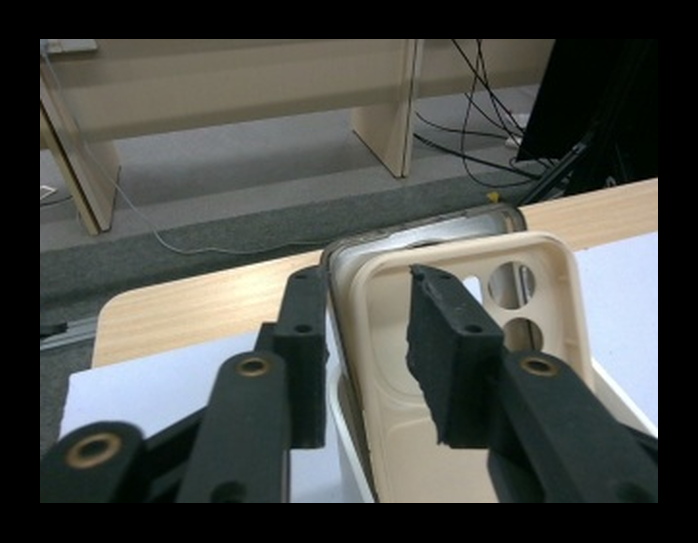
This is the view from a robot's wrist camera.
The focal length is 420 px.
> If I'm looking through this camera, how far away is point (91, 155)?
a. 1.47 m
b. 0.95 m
a
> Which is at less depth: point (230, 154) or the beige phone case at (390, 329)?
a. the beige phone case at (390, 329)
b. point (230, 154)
a
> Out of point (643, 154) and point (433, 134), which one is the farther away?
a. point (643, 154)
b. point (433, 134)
b
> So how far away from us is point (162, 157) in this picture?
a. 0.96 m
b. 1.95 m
b
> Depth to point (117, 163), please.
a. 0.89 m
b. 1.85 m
b
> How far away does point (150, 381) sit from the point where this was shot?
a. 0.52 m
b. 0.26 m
b
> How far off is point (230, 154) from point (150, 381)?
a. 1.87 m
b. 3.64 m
a
